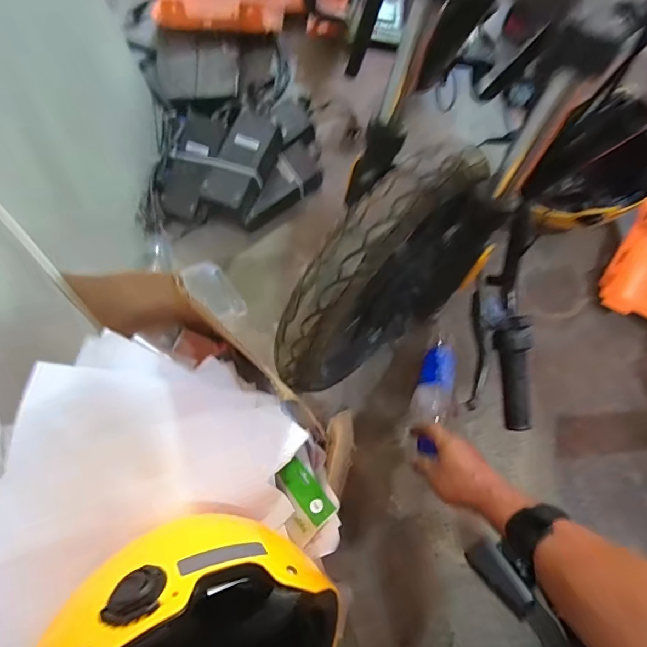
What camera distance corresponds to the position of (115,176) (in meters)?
0.66

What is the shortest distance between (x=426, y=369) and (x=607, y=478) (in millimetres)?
359

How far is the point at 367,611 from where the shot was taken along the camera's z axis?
687mm

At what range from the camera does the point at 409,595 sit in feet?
2.27

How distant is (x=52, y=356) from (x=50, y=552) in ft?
0.75

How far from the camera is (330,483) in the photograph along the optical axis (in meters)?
0.49

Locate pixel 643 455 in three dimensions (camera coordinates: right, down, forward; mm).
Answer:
(533, 220, 723)

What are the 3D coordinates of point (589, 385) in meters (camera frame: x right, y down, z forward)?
(0.461, 0.107, 0.753)

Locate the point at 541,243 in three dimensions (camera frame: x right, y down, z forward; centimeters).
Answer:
(39.0, -14.3, 77.8)

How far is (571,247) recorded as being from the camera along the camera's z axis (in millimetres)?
782

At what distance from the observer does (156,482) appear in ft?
1.41

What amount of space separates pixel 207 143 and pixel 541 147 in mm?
566

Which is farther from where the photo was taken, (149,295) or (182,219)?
(182,219)

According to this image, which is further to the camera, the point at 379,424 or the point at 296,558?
the point at 379,424

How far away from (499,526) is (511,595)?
0.06 m

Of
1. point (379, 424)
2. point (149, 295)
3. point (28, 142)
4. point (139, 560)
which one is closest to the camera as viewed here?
point (139, 560)

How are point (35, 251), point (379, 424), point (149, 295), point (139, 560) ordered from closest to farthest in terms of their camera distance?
point (139, 560)
point (35, 251)
point (149, 295)
point (379, 424)

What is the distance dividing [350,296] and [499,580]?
0.30 metres

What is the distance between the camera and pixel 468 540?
708 mm

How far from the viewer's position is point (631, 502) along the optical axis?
2.310ft

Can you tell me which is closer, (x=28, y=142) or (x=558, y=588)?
(x=558, y=588)

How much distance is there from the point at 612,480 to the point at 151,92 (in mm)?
1009

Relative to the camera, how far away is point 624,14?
439 millimetres
